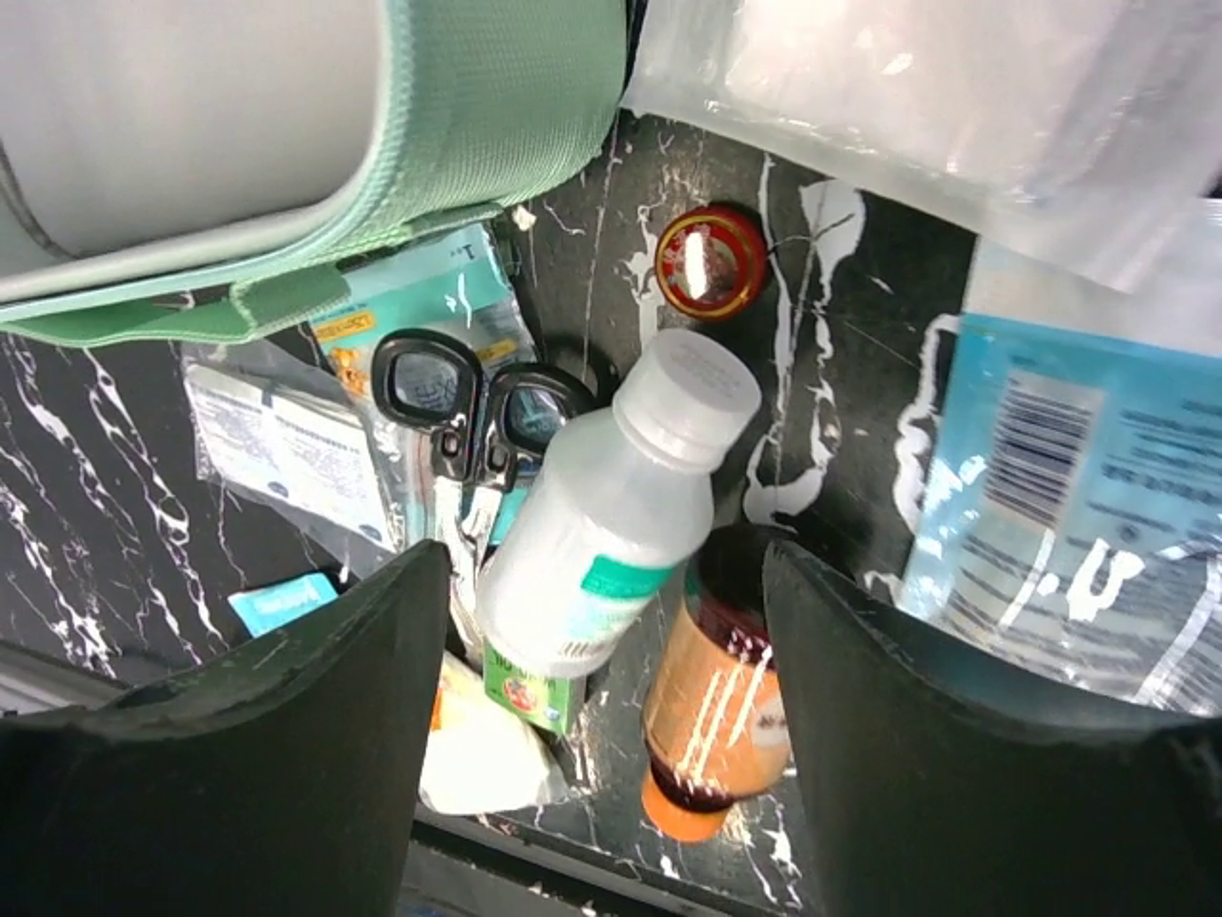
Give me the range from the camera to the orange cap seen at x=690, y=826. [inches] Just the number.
8.8
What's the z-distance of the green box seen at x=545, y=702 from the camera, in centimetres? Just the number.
25.8
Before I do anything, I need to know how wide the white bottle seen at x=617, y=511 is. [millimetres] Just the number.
42
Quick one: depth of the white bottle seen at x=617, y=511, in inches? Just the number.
6.8
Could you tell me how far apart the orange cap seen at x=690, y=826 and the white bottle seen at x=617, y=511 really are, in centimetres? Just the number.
11.2
